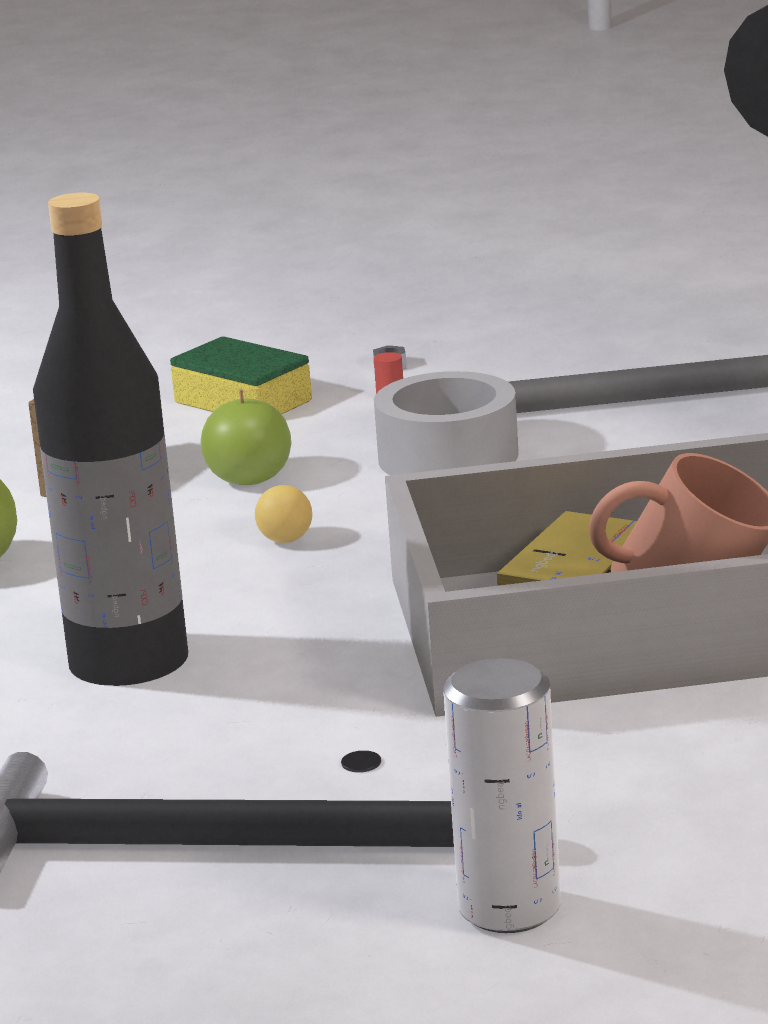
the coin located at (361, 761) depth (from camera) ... 1.5 m.
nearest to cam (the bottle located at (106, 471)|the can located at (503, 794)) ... The can.
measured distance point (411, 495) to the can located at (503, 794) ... 0.4 m.
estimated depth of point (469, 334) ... 2.2 m.
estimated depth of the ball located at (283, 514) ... 1.8 m.
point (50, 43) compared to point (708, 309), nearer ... Point (708, 309).
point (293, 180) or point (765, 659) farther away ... Point (293, 180).
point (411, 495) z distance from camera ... 1.7 m.
